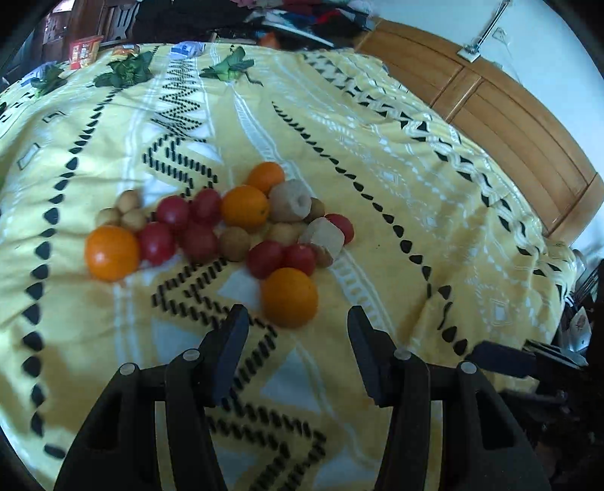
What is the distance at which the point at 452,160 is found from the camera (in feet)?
1.357

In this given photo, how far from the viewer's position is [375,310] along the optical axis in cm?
17.5

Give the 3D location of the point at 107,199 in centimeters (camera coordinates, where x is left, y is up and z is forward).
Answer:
(16.2, 4.4, 14.1)

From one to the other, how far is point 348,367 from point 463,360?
126mm

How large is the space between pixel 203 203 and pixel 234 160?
0.075 metres

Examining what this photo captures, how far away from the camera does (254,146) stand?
0.841ft

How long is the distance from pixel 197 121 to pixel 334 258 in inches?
10.21

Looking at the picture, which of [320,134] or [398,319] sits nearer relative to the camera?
[398,319]

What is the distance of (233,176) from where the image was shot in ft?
0.662

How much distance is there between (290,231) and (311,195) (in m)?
0.063

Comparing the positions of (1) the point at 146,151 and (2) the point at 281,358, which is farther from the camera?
(1) the point at 146,151

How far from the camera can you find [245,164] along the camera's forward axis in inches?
8.79

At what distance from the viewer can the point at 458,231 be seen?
279 millimetres

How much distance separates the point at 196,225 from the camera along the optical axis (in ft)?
0.516

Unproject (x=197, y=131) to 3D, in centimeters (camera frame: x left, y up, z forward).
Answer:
(12.7, 14.8, 23.7)

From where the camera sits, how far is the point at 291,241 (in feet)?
0.581

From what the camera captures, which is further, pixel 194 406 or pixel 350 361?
pixel 350 361
